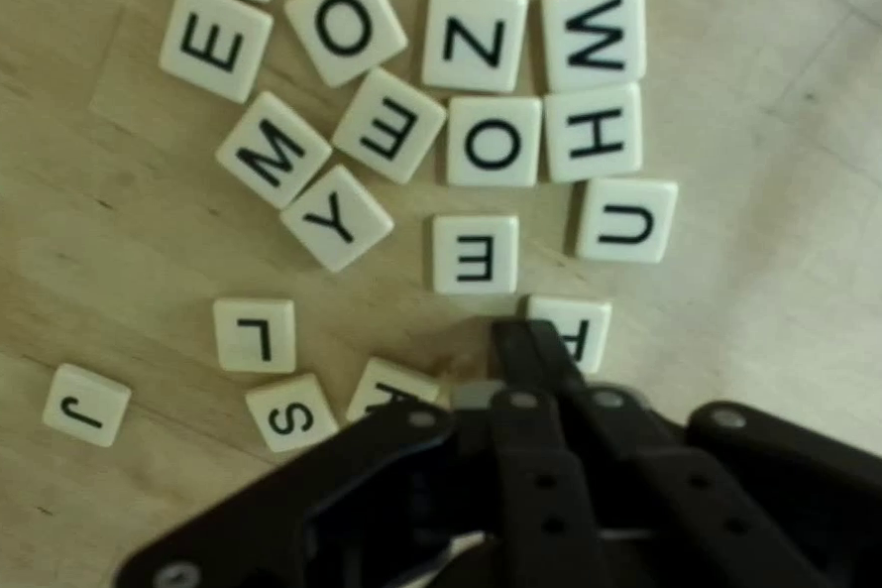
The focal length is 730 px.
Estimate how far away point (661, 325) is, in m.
0.171
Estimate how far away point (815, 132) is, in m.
0.150
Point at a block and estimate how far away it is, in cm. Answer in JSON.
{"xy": [340, 13], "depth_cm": 14.2}
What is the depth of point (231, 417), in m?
0.189
